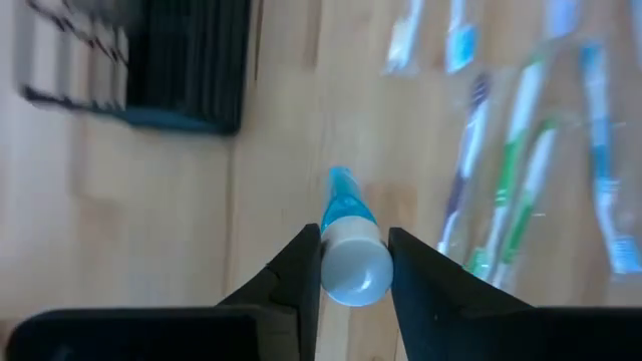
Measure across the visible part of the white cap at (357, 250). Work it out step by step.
Actual span ≈ 2.6 cm
Edges: (357, 217), (357, 306)
Span in pixels = 306 - 217 = 89 px
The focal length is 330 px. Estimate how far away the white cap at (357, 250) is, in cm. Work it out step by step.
Depth = focal length * actual span / span in pixels = 330 * 2.6 / 89 = 9.6 cm
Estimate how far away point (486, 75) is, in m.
0.258
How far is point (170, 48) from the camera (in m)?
0.237
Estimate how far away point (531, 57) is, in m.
0.260
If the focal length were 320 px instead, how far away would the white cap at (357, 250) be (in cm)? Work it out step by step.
Depth = focal length * actual span / span in pixels = 320 * 2.6 / 89 = 9.3 cm
